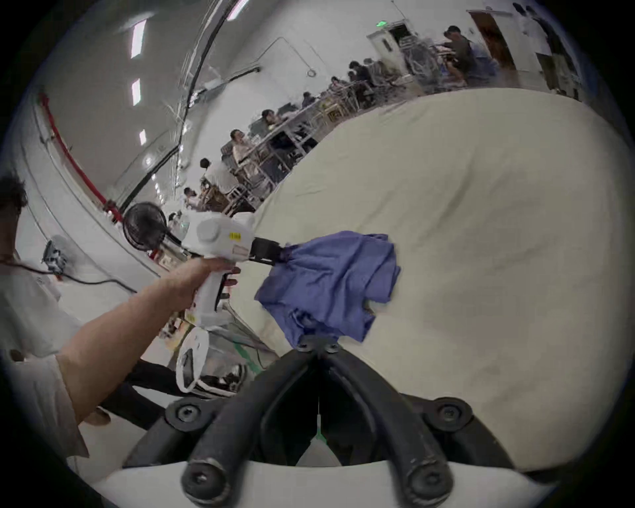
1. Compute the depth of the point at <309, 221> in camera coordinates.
Around 21.4 in.
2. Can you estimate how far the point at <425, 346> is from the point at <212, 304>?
Best guess: 13.0 in.
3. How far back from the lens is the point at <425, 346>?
I'd say 7.6 in.
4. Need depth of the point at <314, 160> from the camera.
It's 36.7 in away.
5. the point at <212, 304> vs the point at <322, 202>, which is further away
It would be the point at <322, 202>.
